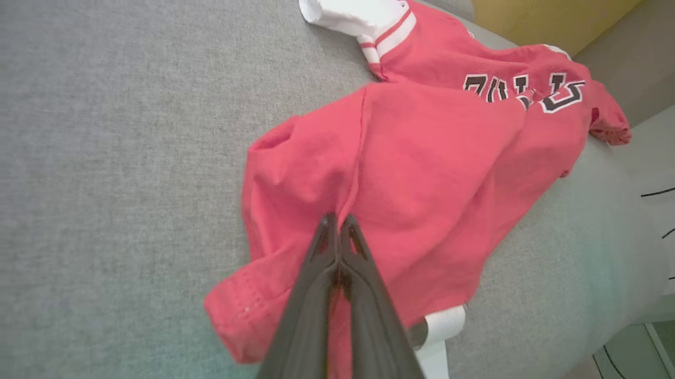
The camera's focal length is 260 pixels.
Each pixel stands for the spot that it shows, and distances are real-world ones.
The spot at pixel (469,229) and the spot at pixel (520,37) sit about 72.8 cm from each other.
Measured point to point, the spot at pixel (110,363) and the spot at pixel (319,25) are 23.3 cm apart.
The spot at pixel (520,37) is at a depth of 60.9 cm.
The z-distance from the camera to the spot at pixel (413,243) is 11.6 cm.
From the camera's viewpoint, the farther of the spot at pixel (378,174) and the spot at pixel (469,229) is the spot at pixel (469,229).
